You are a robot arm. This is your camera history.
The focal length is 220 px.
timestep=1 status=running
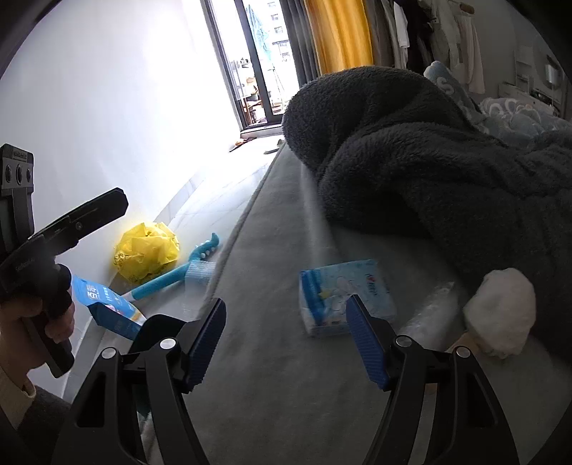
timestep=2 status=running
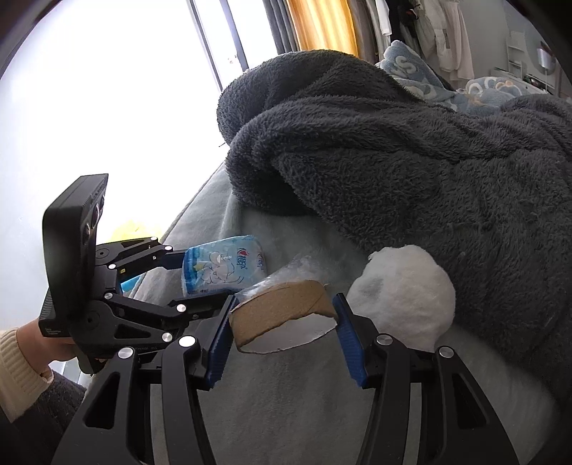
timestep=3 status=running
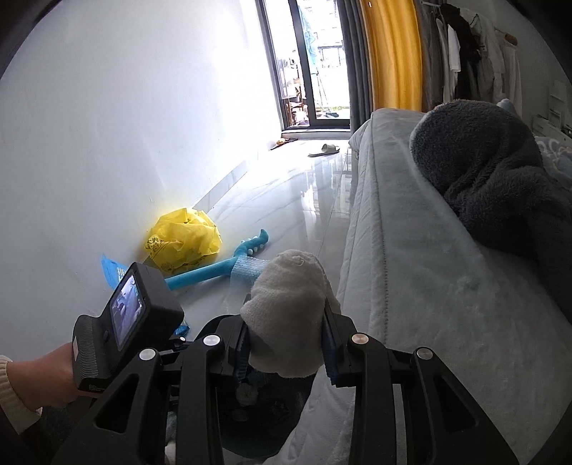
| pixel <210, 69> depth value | 98.7 cm. |
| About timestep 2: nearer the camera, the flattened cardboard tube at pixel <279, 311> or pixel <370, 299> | The flattened cardboard tube at pixel <279, 311>. |
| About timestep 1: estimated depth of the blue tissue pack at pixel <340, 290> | 16.4 cm. |
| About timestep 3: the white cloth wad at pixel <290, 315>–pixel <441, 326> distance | 14.9 cm. |
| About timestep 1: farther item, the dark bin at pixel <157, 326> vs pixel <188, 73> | Pixel <188, 73>. |
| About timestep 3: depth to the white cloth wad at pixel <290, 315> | 8.6 cm. |
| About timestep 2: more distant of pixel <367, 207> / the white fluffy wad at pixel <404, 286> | Pixel <367, 207>. |
